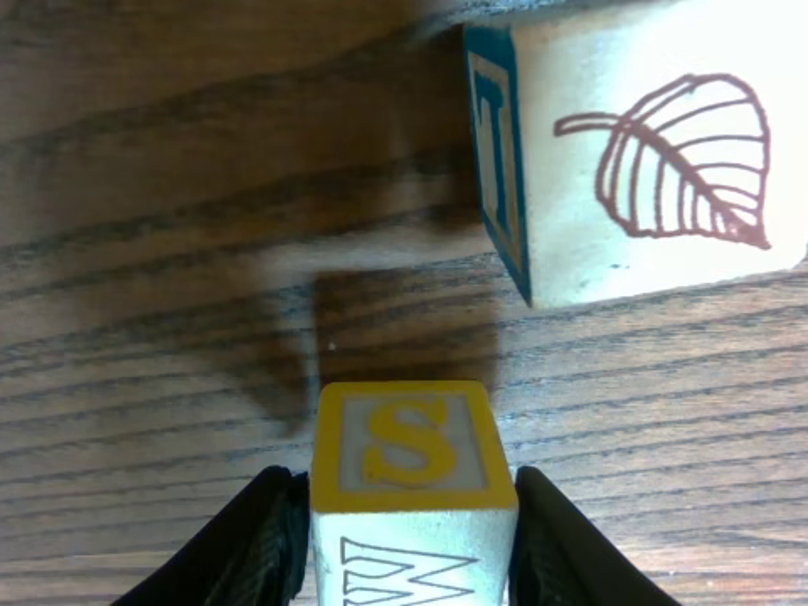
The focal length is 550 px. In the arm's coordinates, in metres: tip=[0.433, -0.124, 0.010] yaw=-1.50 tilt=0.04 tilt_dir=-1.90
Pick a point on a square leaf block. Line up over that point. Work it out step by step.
Square leaf block: pixel (675, 152)
Spot straight below the gripper: (383, 497)
Error right in the picture ≈ 0.028 m
Error up in the picture ≈ 0.062 m
Picture right, in the arm's axes = (cos(yaw), sin(yaw)) = (cos(-1.50), sin(-1.50)) = (0.071, -0.997)
Picture up, in the arm's axes = (-sin(yaw), cos(yaw)) = (0.997, 0.071)
Move = error right * picture right + error up * picture up = 0.028 * (0.071, -0.997) + 0.062 * (0.997, 0.071) = (0.064, -0.024) m
New position = tip + move = (0.433, -0.124) + (0.064, -0.024) = (0.497, -0.148) m
Distance to move = sqrt(0.064^2 + (-0.024)^2) = 0.068 m
Already lined up (within 0.02 m)? 0.068 >= 0.02, so no
